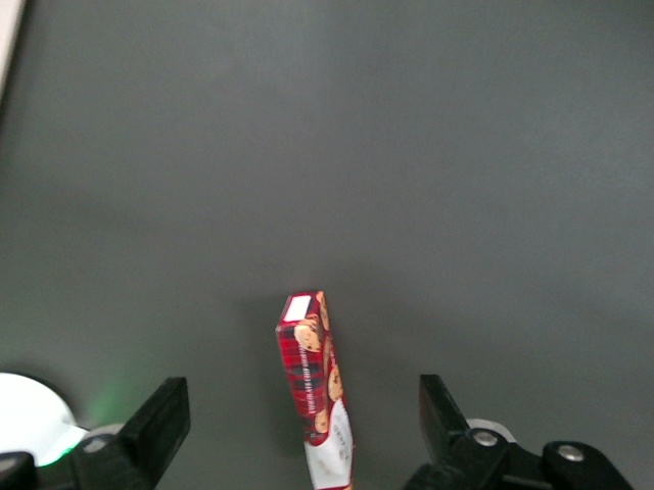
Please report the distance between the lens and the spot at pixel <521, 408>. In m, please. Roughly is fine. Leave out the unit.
0.53
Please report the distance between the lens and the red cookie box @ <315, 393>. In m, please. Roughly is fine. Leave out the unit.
0.39
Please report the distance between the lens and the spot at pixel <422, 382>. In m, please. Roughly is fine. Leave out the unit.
0.14
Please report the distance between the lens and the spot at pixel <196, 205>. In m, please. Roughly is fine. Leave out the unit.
0.45
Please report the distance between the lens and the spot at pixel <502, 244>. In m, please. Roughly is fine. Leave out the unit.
0.47
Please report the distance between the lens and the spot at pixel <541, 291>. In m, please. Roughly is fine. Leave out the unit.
0.48
